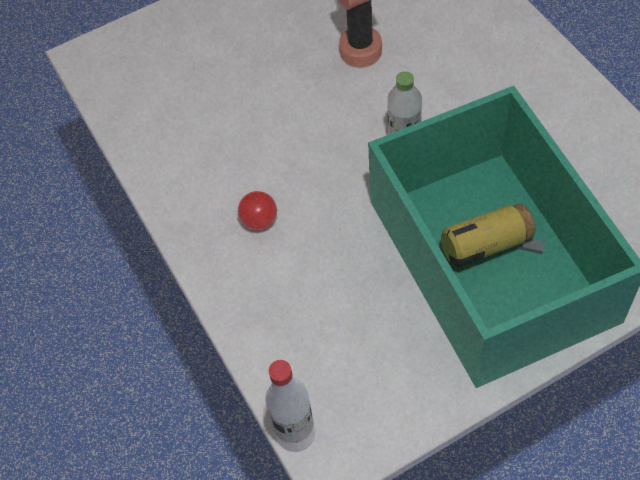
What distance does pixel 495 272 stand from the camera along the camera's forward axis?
1.581 metres

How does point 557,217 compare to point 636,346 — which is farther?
point 636,346

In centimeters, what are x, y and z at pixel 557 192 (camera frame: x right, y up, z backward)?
(37.7, 7.5, -153.9)

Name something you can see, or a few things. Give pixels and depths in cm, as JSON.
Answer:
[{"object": "bottle", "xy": [289, 408], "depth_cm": 131.9}]

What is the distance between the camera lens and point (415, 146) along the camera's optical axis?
1570 millimetres

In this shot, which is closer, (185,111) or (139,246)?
(185,111)

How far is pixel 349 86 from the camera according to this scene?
1.812m

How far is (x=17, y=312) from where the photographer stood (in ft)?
7.685

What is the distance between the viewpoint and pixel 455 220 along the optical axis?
5.375ft

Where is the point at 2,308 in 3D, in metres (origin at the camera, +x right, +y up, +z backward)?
(-0.769, -0.166, -2.351)

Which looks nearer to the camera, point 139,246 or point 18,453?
point 18,453

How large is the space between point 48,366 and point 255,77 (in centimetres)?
89.5

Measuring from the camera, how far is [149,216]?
1.689 metres

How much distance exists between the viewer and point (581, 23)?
2.706 metres

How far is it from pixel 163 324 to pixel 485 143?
3.244 ft

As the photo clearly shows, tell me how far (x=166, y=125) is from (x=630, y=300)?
876 mm

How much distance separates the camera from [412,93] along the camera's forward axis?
1611 millimetres

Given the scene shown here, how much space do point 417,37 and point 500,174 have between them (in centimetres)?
35.4
